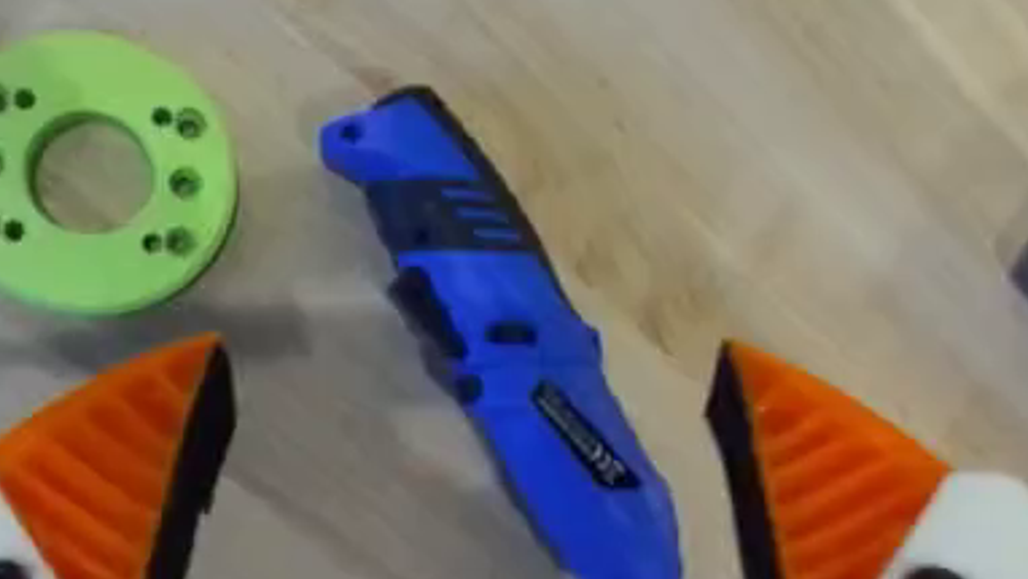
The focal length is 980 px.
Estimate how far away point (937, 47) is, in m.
0.426
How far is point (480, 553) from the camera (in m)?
0.362
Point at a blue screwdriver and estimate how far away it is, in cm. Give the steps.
Location: (509, 383)
Edges: (463, 410), (595, 331)
Apparent size = √((595 - 463)² + (410 - 331)²) = 154 px
Actual size ≈ 5.3 cm
Depth = focal length × actual size / apparent size = 980 × 5.3 / 154 = 33.7 cm
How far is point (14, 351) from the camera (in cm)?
31.5
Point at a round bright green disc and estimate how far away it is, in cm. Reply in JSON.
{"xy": [82, 168], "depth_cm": 31.9}
